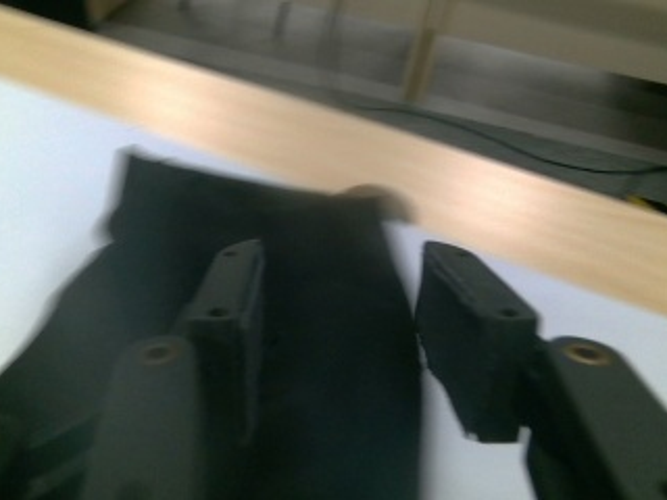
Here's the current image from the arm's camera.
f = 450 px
Question: i need the depth for point (319, 155)
(Unit: centimeters) A rough figure will do. Digits only.
Answer: 29

Question: Need to know if point (622, 21) is further from the camera than point (390, 190).
Answer: yes

Question: I'd like the distance from the camera to point (78, 432). (Unit: centimeters) A rough figure will do. Digits only.
Answer: 6

